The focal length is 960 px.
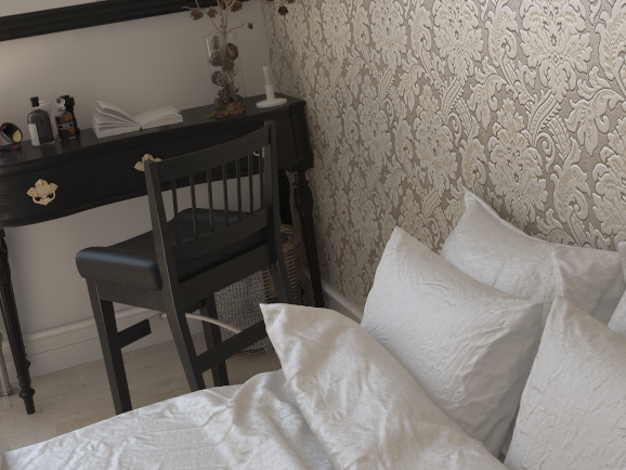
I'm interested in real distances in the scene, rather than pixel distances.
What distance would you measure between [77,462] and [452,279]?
2.42ft

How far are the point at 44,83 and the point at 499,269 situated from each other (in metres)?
2.00

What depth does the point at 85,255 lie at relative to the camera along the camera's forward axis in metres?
2.63

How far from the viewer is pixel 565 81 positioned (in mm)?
1692

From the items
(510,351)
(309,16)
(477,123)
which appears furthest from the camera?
(309,16)

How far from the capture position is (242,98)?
3.16 m

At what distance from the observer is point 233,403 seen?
5.77 feet

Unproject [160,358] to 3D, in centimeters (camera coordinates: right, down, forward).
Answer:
(-53, 43, 338)

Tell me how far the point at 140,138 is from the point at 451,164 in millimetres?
1148

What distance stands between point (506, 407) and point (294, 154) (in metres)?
1.69

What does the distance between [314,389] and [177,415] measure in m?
0.30

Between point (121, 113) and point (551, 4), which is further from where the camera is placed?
point (121, 113)

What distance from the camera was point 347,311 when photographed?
323 centimetres

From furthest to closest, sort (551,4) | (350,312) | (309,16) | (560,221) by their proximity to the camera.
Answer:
(350,312)
(309,16)
(560,221)
(551,4)

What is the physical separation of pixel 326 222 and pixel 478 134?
1238 millimetres

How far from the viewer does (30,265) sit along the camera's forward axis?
10.9 ft

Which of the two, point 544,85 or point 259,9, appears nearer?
point 544,85

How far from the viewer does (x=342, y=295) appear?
10.7ft

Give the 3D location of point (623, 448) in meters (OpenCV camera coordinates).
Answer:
(0.38, 0.26, 1.20)

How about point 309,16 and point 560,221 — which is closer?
point 560,221

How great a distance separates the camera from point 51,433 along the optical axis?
2957 mm

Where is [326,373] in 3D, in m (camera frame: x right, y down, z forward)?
(0.02, 0.24, 1.73)

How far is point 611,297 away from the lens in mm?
1600
